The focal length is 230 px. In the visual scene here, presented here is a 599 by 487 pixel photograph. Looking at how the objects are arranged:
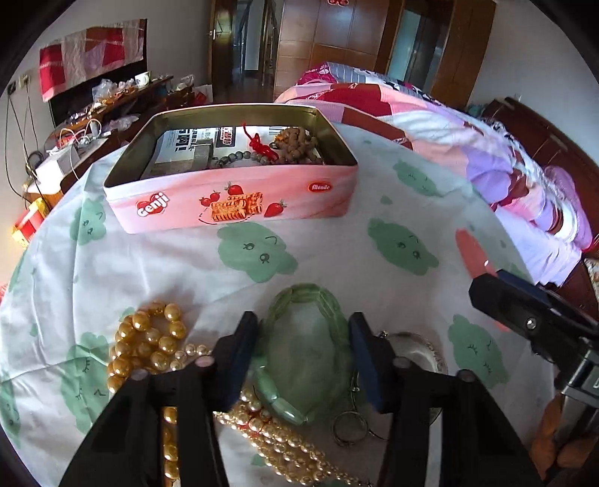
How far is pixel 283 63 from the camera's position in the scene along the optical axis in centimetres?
202.6

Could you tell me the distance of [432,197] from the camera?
217 millimetres

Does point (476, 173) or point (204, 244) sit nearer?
point (204, 244)

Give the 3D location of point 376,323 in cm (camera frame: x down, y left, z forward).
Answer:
(3.9, -4.5, 13.0)

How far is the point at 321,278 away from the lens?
0.478ft

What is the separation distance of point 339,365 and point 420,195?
0.195 metres

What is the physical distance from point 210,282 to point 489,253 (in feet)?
0.825

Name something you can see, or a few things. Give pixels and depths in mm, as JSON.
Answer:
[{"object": "printed paper", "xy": [187, 144], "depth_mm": 218}, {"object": "pink tin", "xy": [232, 198], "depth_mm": 148}]

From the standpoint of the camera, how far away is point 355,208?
19.3cm

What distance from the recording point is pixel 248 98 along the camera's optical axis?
7.454 feet

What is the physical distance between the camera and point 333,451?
84 millimetres

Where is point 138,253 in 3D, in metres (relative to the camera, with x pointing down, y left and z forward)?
(-0.004, 0.118, 0.136)

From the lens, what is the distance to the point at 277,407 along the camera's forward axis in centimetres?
9.1

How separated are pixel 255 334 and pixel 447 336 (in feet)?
0.409

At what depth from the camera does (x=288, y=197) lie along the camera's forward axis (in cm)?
15.8

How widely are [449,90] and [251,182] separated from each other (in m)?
3.273

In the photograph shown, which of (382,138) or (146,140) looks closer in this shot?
(146,140)

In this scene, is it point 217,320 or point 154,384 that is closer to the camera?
point 154,384
